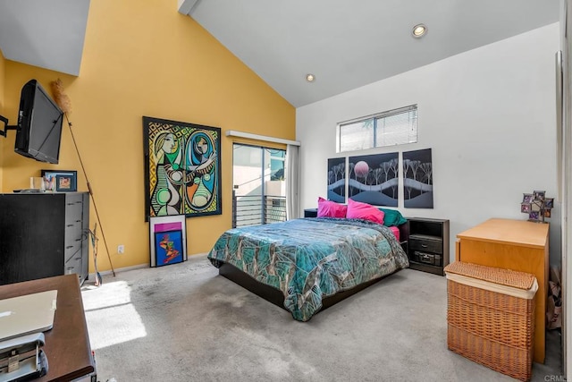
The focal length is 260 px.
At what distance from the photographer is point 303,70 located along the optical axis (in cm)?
463

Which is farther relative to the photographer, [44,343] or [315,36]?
[315,36]

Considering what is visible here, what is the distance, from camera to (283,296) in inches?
97.3

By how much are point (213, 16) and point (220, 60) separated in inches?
25.7

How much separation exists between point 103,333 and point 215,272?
1.51 meters

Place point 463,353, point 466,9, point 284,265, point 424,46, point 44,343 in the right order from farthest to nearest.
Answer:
point 424,46, point 466,9, point 284,265, point 463,353, point 44,343

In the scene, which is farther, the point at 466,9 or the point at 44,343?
the point at 466,9

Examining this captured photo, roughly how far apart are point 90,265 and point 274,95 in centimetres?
422

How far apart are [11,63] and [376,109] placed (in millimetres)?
4786

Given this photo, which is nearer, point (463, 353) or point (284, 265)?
point (463, 353)

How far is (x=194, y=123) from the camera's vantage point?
4.28m

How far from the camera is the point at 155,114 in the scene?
3908 mm

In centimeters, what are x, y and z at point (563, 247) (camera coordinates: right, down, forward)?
(194, 39, 183)

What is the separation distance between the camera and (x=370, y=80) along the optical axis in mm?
4391

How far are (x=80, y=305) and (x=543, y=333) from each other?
2.58 metres

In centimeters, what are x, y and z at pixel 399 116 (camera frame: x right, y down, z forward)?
(181, -119, 419)

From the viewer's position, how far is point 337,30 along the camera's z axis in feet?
12.2

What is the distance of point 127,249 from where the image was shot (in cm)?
369

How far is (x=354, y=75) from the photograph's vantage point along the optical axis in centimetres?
438

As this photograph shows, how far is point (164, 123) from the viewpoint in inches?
155

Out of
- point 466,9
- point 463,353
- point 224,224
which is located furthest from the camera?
point 224,224

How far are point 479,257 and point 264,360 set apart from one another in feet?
5.56

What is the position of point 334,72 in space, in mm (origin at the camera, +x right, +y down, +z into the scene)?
(825, -2014, 4441)
